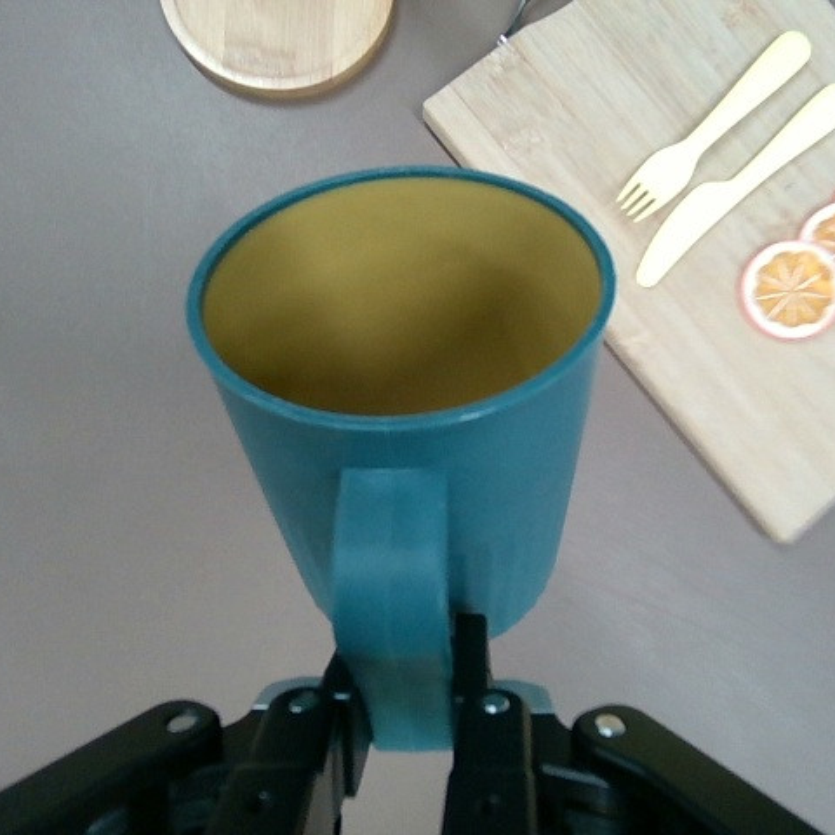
Q: For the teal cup, is its width over 3 centimeters? Return a boolean.
A: true
Q: Estimate the physical length of the teal cup from the picture. Round it. Tell me briefly.
A: Estimated 11 centimeters.
